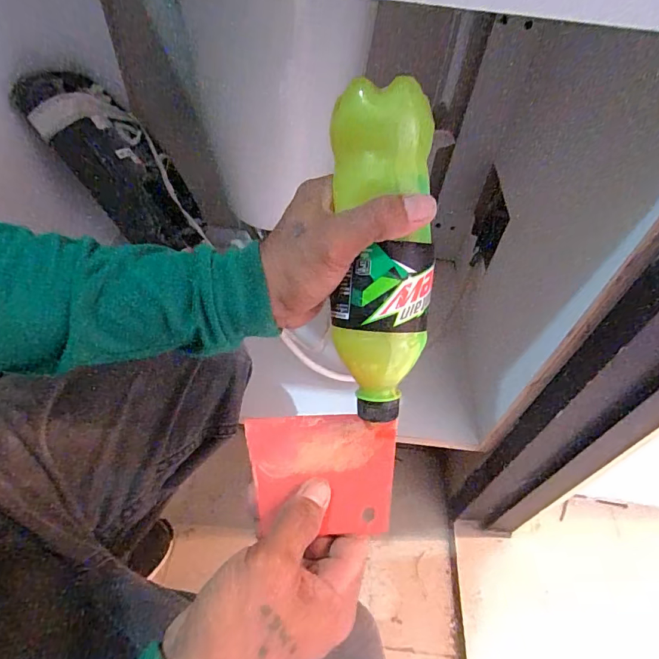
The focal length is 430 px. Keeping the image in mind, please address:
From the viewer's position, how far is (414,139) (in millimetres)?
251

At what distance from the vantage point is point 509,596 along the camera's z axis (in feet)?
2.091

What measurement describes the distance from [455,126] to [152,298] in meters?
0.504

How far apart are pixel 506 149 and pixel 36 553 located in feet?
2.286

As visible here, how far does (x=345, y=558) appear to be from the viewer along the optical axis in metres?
0.268

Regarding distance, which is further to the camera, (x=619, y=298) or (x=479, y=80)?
(x=479, y=80)

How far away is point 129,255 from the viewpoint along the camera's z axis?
27.8 centimetres

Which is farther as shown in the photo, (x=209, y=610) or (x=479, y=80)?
(x=479, y=80)

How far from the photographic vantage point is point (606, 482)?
746 millimetres

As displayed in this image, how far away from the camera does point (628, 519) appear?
72.4cm

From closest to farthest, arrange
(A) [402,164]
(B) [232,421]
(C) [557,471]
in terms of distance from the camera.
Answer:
(A) [402,164] < (B) [232,421] < (C) [557,471]

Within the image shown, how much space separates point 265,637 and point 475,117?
60.6 centimetres

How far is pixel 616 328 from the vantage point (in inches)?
13.91

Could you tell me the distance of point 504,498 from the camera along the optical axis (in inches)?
23.41

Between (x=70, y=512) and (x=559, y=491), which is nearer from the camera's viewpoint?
(x=70, y=512)

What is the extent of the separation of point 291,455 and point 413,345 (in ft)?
0.382

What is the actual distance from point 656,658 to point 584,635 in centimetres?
10.5

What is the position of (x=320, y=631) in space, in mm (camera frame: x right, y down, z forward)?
(-5, 164, 235)

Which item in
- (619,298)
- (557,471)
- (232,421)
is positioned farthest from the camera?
(557,471)

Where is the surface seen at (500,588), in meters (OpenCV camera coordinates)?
(0.256, 0.387, 0.643)

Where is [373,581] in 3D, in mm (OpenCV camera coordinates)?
(66, 377, 648)

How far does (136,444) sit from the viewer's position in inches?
15.68

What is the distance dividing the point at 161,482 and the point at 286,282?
0.263 meters
